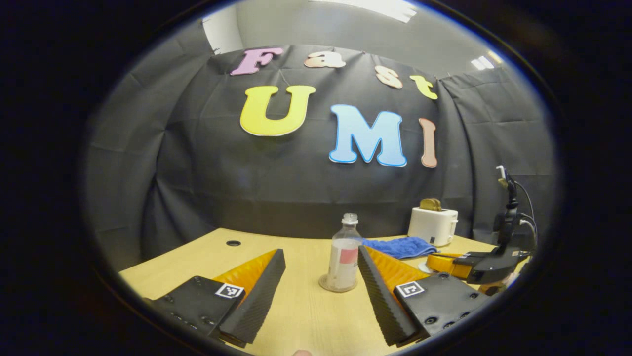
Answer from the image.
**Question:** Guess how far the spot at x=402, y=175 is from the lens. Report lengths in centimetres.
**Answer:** 71.3 centimetres

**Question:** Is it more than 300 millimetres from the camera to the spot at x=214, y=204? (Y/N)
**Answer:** Y

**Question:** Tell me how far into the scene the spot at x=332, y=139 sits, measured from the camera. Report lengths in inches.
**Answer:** 27.7 inches

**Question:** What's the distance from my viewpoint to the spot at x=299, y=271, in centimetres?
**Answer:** 38.6 centimetres

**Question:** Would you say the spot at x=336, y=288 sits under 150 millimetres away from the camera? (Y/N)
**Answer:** N

